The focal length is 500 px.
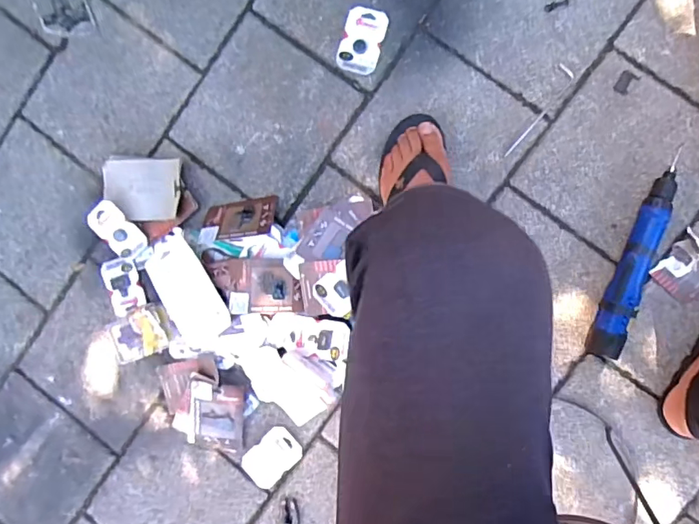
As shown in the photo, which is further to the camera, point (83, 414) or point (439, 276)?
point (83, 414)

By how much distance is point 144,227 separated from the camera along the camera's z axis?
852 millimetres

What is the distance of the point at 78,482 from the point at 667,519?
96.1 centimetres

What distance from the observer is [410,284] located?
27.9cm

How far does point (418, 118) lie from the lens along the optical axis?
2.478 ft

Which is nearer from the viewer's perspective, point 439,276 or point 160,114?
point 439,276

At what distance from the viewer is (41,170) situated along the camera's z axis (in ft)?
3.00

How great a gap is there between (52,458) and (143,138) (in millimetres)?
581

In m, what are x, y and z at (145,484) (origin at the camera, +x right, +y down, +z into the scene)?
(-0.339, 0.374, 0.900)

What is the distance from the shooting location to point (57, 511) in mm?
939

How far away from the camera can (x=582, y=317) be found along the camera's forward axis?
731mm

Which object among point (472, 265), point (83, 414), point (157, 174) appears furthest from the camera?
point (83, 414)

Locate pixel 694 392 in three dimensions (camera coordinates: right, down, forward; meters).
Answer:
(0.446, 0.169, 0.617)

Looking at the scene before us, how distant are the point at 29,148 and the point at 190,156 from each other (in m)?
0.30

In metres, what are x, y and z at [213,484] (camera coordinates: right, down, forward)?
(-0.221, 0.368, 0.875)

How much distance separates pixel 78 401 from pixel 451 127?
0.79 m

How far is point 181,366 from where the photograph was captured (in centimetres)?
85.7

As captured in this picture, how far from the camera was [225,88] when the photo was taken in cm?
83.1

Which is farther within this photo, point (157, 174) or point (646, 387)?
point (157, 174)

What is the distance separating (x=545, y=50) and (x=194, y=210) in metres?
0.60

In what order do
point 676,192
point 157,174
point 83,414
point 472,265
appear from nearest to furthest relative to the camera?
point 472,265
point 676,192
point 157,174
point 83,414

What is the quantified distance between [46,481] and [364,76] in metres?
0.89

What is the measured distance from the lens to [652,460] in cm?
72.7
